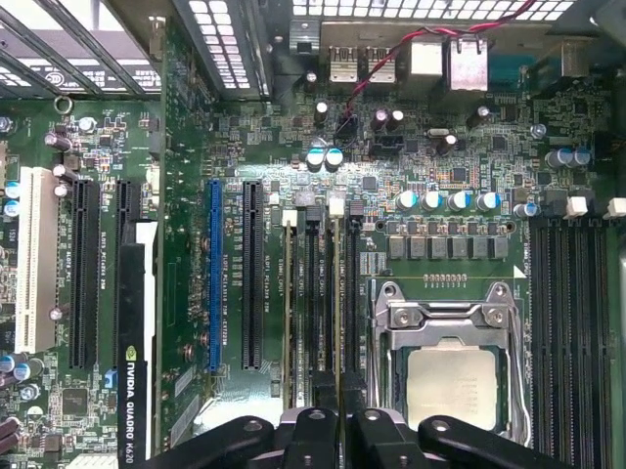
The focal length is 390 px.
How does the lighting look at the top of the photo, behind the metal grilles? Very bright and washed out
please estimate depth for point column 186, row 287 144 millimeters
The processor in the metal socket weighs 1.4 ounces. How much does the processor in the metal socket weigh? The processor weighs 1.4 ounces.
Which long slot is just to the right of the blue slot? A black slot
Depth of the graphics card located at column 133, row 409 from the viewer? 120 millimeters
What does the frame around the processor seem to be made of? The frame around the processor seems to be made of metal.
